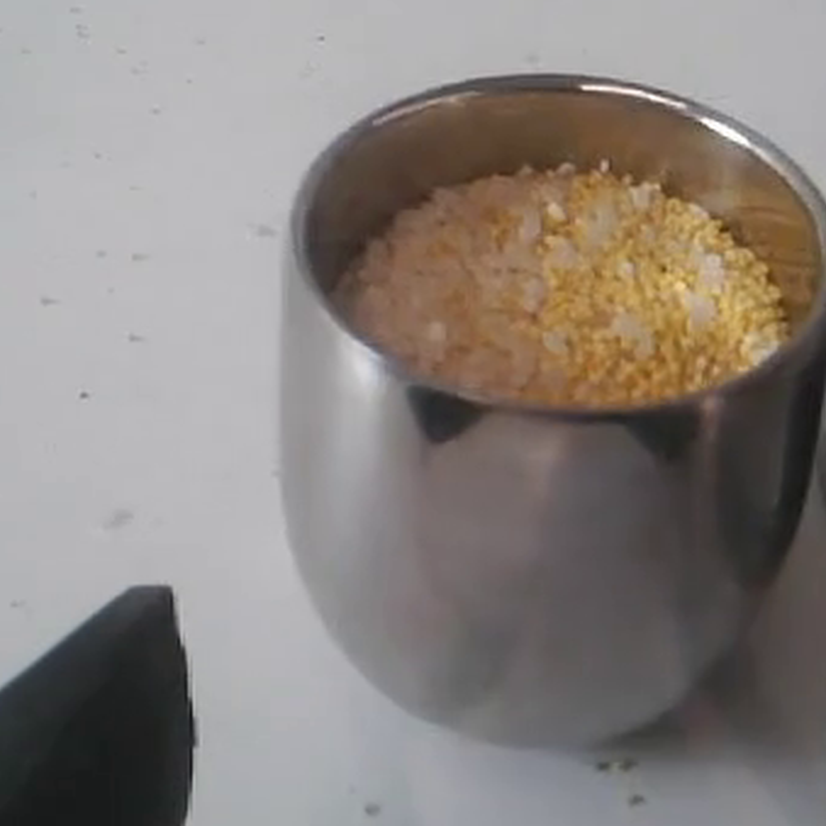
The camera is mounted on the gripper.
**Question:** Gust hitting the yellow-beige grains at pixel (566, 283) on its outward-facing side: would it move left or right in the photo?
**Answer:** left

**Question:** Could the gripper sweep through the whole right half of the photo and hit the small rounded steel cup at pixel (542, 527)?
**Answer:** yes

